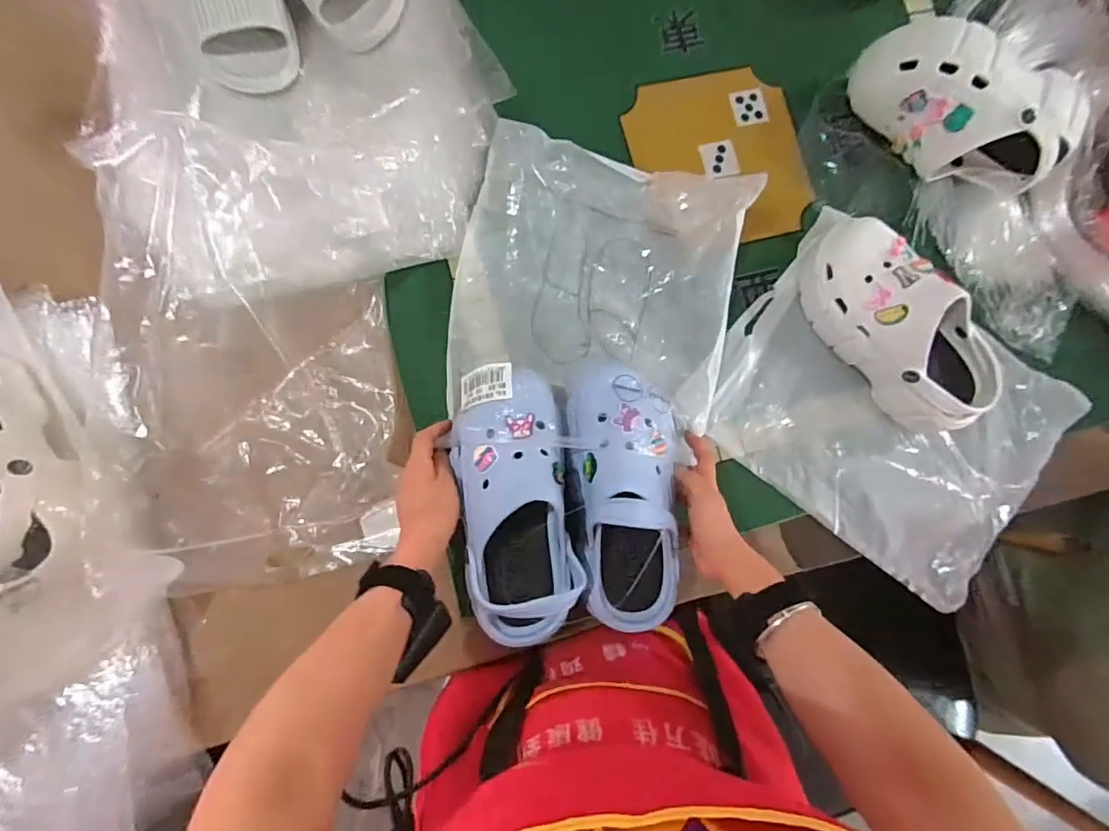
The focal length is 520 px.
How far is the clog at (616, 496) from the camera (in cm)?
50.3
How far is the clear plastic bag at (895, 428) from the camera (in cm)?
62.4
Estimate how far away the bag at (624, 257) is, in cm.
54.8
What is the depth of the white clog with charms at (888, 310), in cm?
57.9
